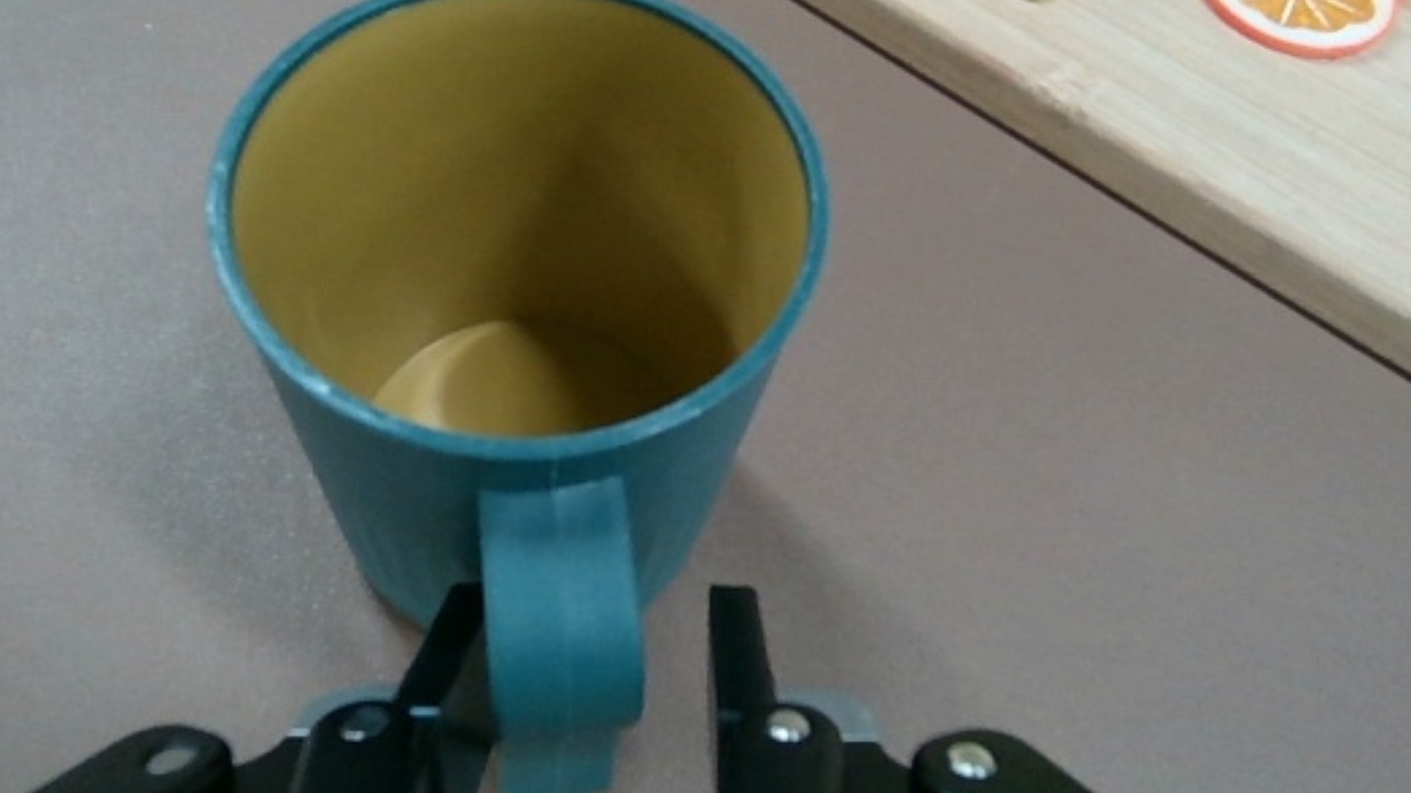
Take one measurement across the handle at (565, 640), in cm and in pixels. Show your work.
Actual size ≈ 1.7 cm
Endpoints: (490, 647), (640, 634)
Size in the image = √((640 − 490)² + (647 − 634)²) = 151 px
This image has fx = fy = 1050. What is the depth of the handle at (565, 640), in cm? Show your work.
Depth = focal length × actual size / size in the image = 1050 × 1.7 / 151 = 11.8 cm
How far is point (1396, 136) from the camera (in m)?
0.289
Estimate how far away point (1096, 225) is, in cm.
27.9
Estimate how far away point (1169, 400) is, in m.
0.248
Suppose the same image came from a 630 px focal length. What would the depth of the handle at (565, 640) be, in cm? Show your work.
Depth = focal length × actual size / size in the image = 630 × 1.7 / 151 = 7.1 cm
